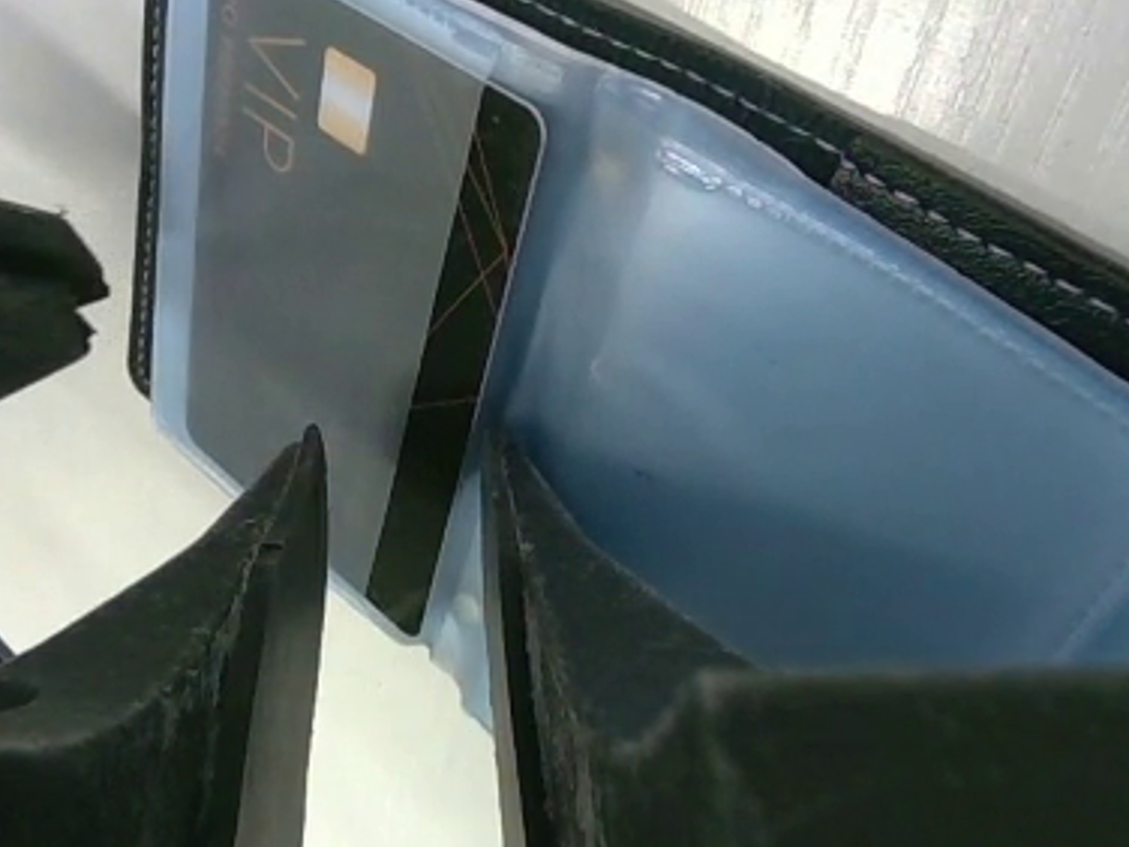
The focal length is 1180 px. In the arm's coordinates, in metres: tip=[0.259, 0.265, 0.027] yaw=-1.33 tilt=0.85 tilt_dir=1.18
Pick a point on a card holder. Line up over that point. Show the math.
Card holder: pixel (875, 421)
Where the gripper would land: (430, 457)
Gap right in the image ≈ 0.056 m
Gap up in the image ≈ 0.024 m
Image right, in the arm's axes = (cos(yaw), sin(yaw)) = (cos(-1.33), sin(-1.33)) = (0.238, -0.971)
Image up, in the arm's axes = (-sin(yaw), cos(yaw)) = (0.971, 0.238)
Move = gap right * image right + gap up * image up = 0.056 * (0.238, -0.971) + 0.024 * (0.971, 0.238) = (0.037, -0.049) m
Target = tip + move = (0.259, 0.265) + (0.037, -0.049) = (0.296, 0.216) m
Distance to move = sqrt(0.037^2 + (-0.049)^2) = 0.061 m
Lined up before the move (within 0.02 m)? 0.061 >= 0.02, so no
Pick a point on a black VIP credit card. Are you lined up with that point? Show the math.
Black VIP credit card: pixel (367, 175)
Where the gripper would land: (430, 457)
Gap right in the image ≈ -0.009 m
Gap up in the image ≈ 0.036 m
Image right, in the arm's axes = (cos(yaw), sin(yaw)) = (cos(-1.33), sin(-1.33)) = (0.238, -0.971)
Image up, in the arm's axes = (-sin(yaw), cos(yaw)) = (0.971, 0.238)
Move = gap right * image right + gap up * image up = -0.009 * (0.238, -0.971) + 0.036 * (0.971, 0.238) = (0.033, 0.017) m
Target = tip + move = (0.259, 0.265) + (0.033, 0.017) = (0.292, 0.282) m
Distance to move = sqrt(0.033^2 + 0.017^2) = 0.037 m
Lined up (within 0.02 m)? 0.037 >= 0.02, so no
